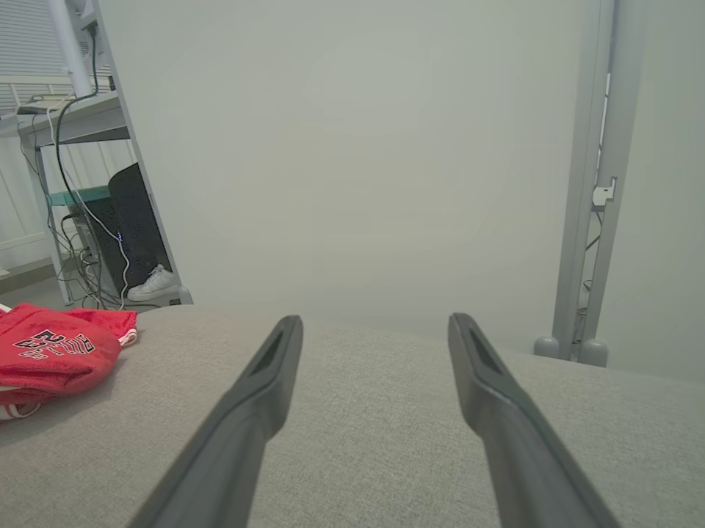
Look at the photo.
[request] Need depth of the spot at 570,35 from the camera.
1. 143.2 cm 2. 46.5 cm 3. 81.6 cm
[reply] 2. 46.5 cm
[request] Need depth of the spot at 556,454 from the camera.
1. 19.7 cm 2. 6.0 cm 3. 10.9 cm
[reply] 2. 6.0 cm
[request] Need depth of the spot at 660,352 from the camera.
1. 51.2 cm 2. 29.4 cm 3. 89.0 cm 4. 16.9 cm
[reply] 1. 51.2 cm
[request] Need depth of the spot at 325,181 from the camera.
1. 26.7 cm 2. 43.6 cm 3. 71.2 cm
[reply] 3. 71.2 cm
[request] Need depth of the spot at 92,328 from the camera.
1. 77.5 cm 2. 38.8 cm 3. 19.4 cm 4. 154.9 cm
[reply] 2. 38.8 cm
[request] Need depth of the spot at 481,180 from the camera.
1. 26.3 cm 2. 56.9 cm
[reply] 2. 56.9 cm
